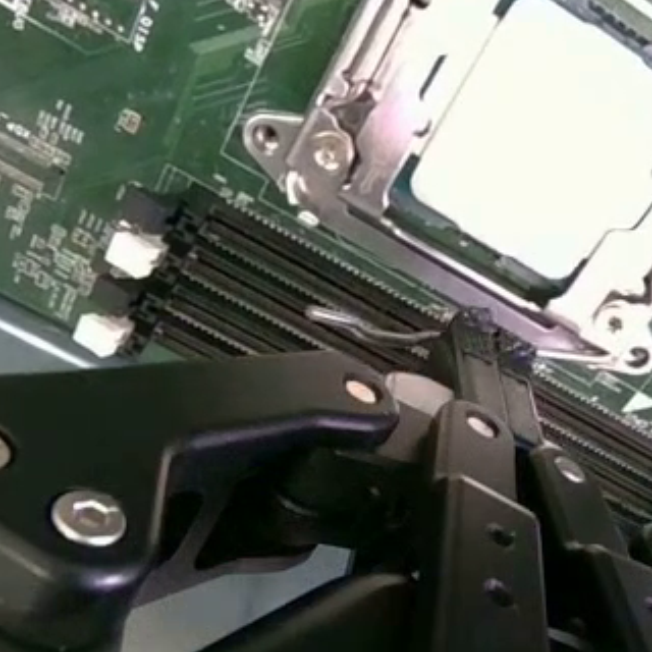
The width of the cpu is 4 cm.
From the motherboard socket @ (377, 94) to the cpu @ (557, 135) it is 3 cm.
